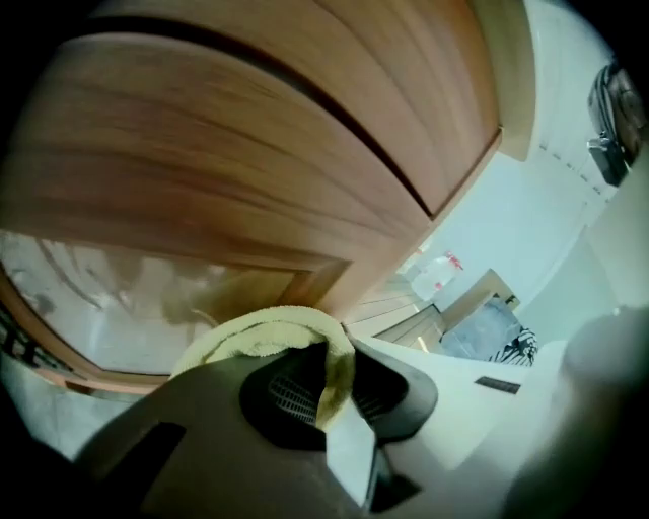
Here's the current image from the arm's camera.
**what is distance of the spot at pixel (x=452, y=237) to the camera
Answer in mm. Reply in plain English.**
The z-distance from the camera to the spot at pixel (x=452, y=237) is 1830 mm.

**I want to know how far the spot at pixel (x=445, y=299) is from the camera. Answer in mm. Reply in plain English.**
The distance from the camera to the spot at pixel (x=445, y=299) is 1815 mm.

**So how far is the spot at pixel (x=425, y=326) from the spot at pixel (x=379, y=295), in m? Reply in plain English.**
As the crow flies, the spot at pixel (x=425, y=326) to the spot at pixel (x=379, y=295) is 0.748 m.

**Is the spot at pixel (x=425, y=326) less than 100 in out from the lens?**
yes

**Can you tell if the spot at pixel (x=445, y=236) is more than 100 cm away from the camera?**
yes

